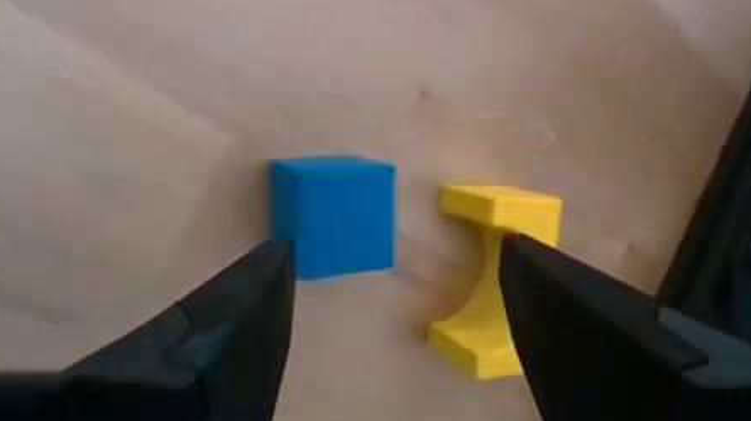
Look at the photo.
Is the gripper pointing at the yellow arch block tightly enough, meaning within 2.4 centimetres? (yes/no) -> No
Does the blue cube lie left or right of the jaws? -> Left
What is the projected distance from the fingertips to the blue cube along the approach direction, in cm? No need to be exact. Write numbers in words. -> Four centimetres
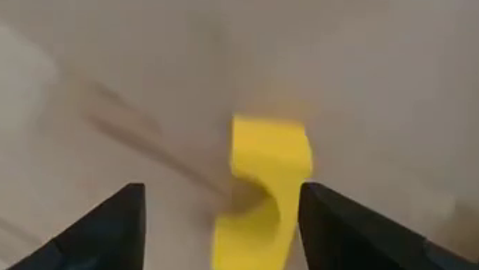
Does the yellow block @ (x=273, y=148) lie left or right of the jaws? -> Right
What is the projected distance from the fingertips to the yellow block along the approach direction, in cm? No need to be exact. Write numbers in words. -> Six centimetres
